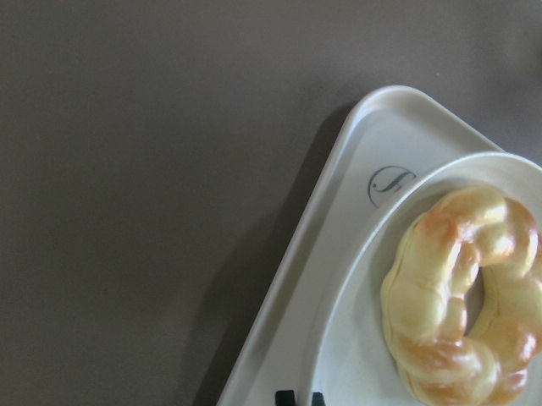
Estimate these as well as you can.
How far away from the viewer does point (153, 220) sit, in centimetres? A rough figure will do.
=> 17 centimetres
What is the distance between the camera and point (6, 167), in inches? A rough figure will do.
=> 6 inches
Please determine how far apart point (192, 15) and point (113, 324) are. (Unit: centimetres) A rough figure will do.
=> 14 centimetres
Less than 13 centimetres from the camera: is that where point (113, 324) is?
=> no
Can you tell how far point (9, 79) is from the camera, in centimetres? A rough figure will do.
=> 15 centimetres
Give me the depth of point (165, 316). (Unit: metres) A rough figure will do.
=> 0.17 metres
